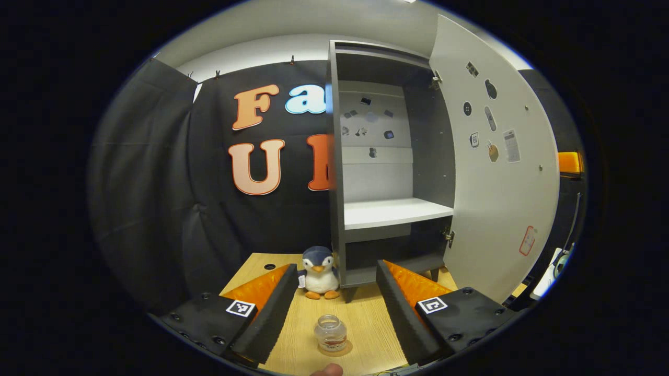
(1) Figure out the depth difference between the spot at pixel (243, 86) and the closer spot at pixel (396, 207)
Reply in plain English.
Solution: Roughly 24.2 centimeters farther from the camera.
(2) For this image, determine the depth of the spot at pixel (280, 122). Reply in plain English.
Solution: I'd say 81.5 centimeters.
(3) Please compute the straight-line distance between the spot at pixel (260, 286) and the spot at pixel (280, 122). Reply in plain English.
Solution: Close to 90.6 centimeters.
(4) At what distance from the camera does the spot at pixel (292, 205) appear? Reply in plain English.
Solution: 85.4 centimeters or so.
(5) Between the spot at pixel (292, 205) and the spot at pixel (249, 122), how far is it? Reply in plain English.
Solution: approx 59.4 centimeters
(6) Quick one: depth of the spot at pixel (233, 230)? Reply in plain English.
Solution: It's 88.4 centimeters away.
(7) please estimate depth for the spot at pixel (260, 286)
Reply in plain English.
Solution: Depth: 9.6 centimeters.
(8) Along the viewing direction, how far away is the spot at pixel (249, 122)? Reply in plain English.
Solution: The spot at pixel (249, 122) sits about 79.6 centimeters away.
